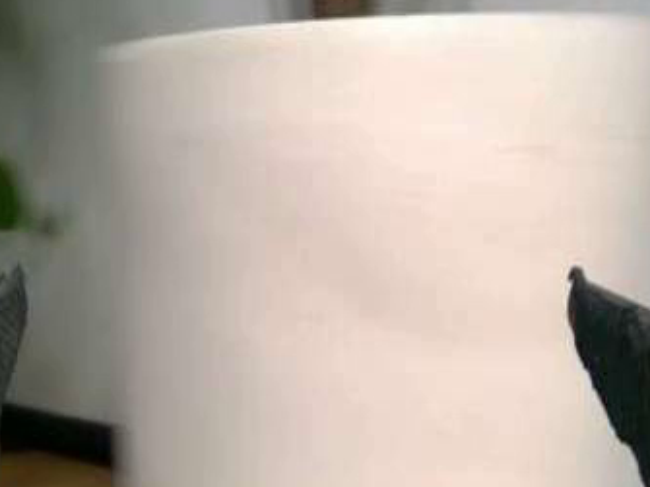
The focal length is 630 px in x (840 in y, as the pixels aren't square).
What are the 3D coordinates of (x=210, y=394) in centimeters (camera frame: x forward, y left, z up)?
(37.4, 7.0, -6.9)

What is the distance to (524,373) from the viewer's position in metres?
0.368

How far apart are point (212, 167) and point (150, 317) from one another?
9.5 cm

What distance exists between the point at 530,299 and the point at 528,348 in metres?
0.021

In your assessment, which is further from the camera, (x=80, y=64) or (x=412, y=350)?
(x=80, y=64)

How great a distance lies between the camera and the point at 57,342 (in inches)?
41.84

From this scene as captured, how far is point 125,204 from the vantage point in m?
0.413

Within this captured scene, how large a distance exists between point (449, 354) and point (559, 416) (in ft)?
0.272

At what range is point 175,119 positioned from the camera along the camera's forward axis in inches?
14.32

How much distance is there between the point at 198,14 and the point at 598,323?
885mm

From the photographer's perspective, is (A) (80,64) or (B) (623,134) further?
(A) (80,64)

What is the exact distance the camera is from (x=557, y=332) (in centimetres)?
37.3

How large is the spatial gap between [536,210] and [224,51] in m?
0.180

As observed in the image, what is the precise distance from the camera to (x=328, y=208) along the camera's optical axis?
0.339 meters

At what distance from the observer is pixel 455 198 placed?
13.46 inches

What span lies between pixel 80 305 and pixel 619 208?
2.904ft

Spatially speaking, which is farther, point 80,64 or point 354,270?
point 80,64

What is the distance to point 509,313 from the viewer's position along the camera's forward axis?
0.359 meters

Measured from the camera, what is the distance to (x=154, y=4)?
0.946 meters

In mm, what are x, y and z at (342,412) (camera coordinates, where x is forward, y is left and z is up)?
(353, -9, -71)

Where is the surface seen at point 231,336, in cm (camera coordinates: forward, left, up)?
(36.2, 5.5, -4.1)
